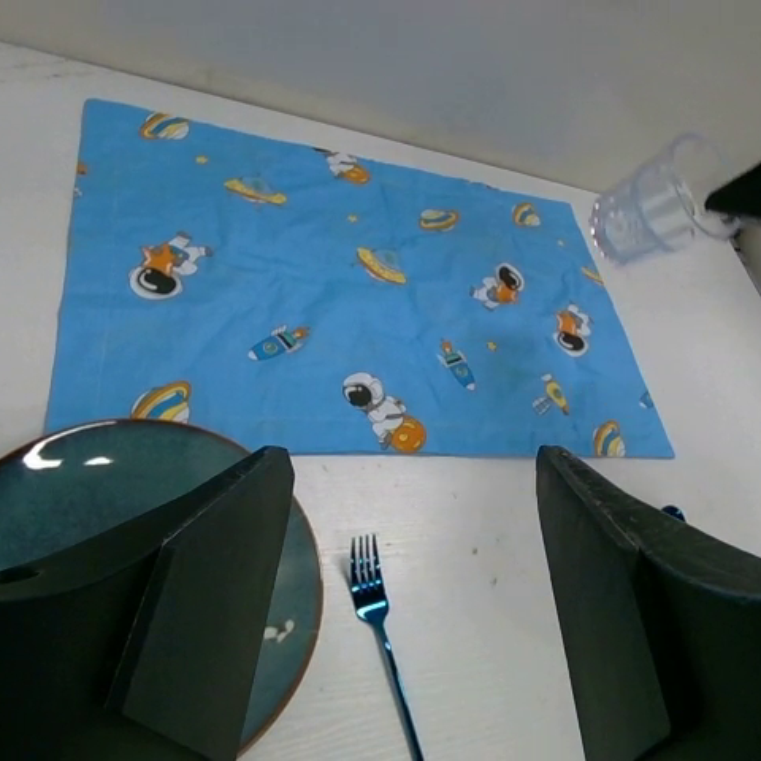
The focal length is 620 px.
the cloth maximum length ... 546 millimetres
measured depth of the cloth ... 537 millimetres
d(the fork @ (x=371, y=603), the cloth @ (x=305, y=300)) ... 261 millimetres
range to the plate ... 366 millimetres
